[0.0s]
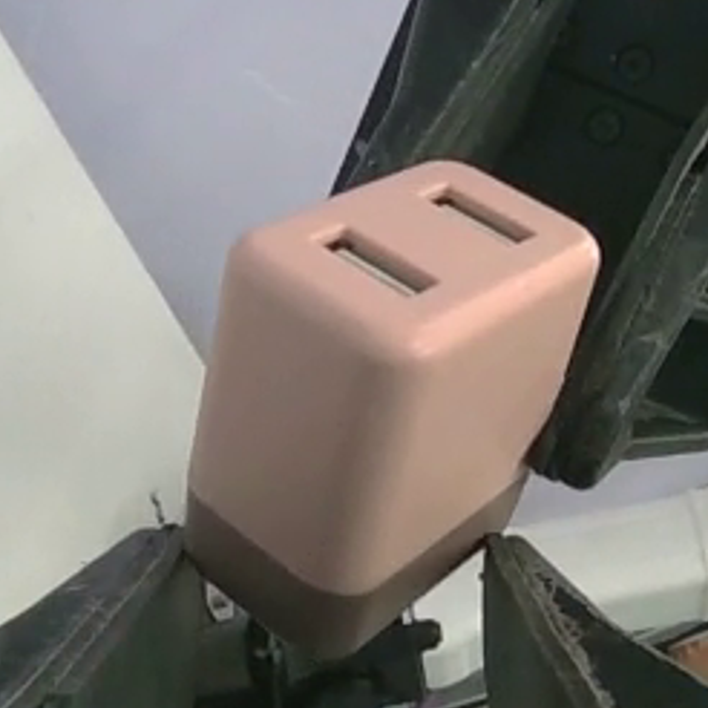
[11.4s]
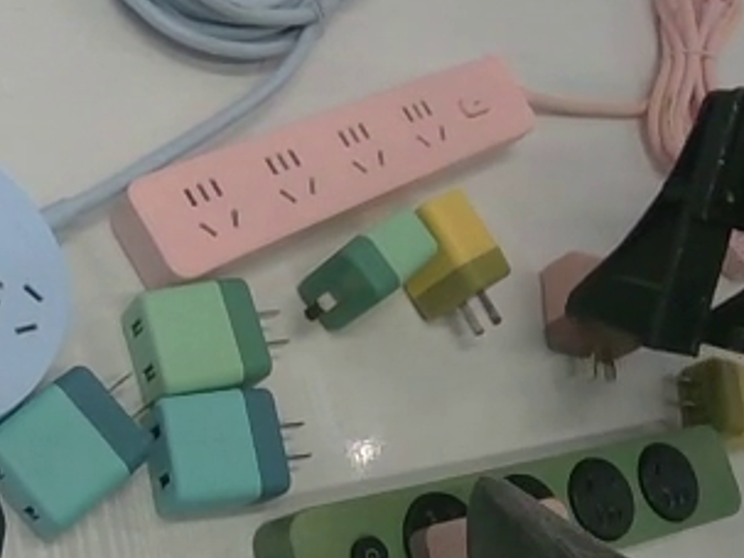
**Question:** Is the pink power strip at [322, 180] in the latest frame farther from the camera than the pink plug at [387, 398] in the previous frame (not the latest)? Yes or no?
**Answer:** Yes.

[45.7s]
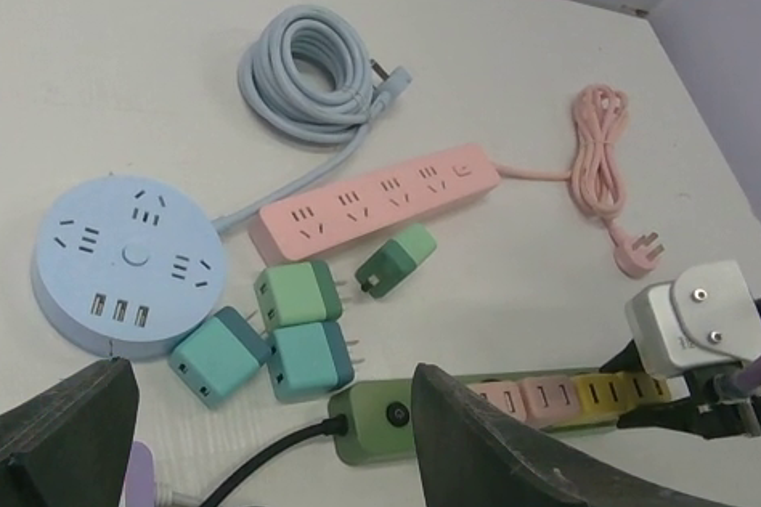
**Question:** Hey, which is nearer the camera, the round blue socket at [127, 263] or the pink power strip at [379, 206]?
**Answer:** round blue socket

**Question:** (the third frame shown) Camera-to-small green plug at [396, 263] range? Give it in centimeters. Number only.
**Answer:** 42.0

